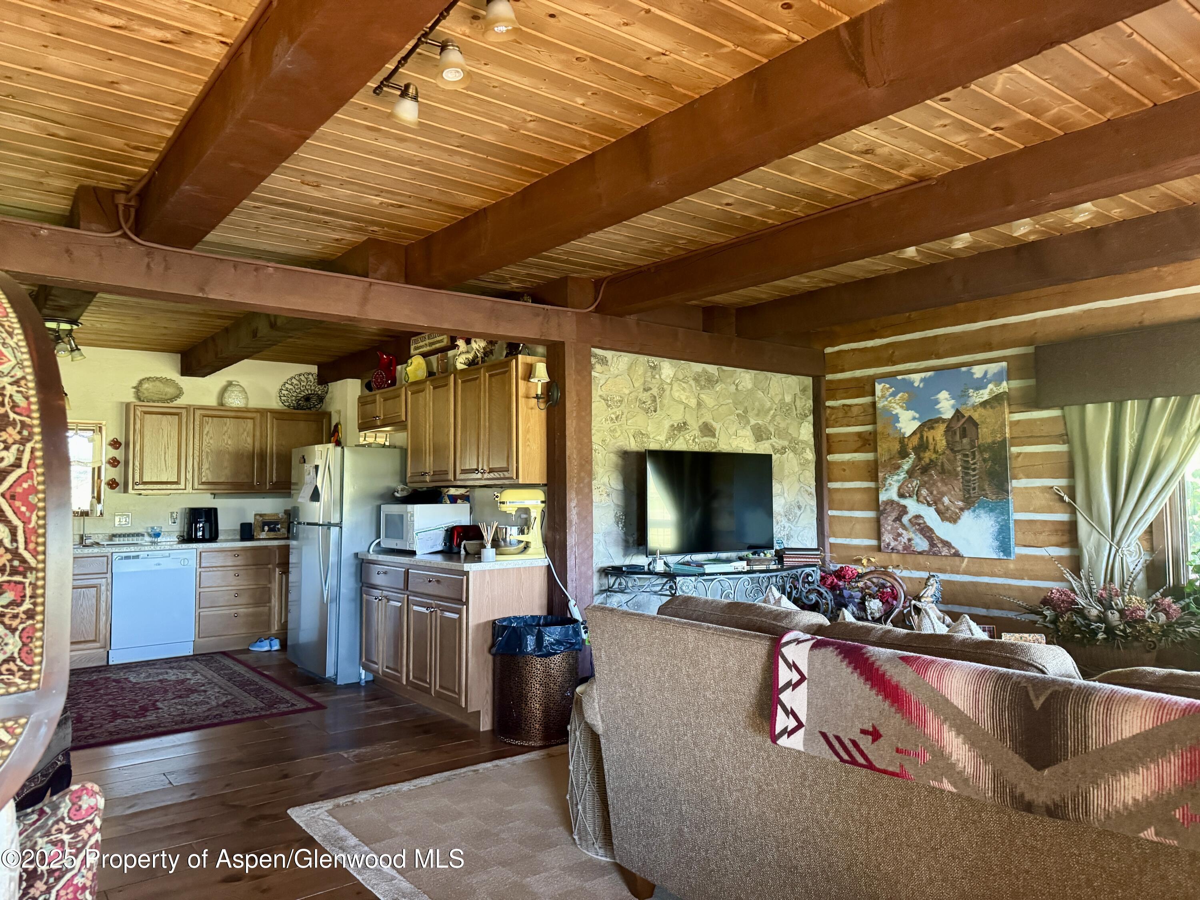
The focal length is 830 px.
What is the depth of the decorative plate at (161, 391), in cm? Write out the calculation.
Edge pixels: (133, 388), (183, 391)
True size ≈ 44.4 cm
Size in the image = √((183 - 133)² + (391 - 388)²) = 50 px
Distance from the camera = focal length × true size / size in the image = 830 × 44.4 / 50 = 737.0 cm
